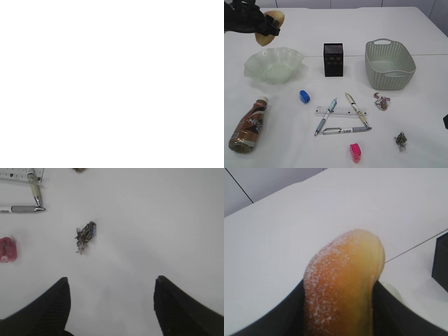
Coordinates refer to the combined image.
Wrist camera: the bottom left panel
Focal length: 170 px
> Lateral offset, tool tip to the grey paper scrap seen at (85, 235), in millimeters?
left: 38
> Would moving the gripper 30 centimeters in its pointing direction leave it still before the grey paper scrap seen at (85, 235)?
no
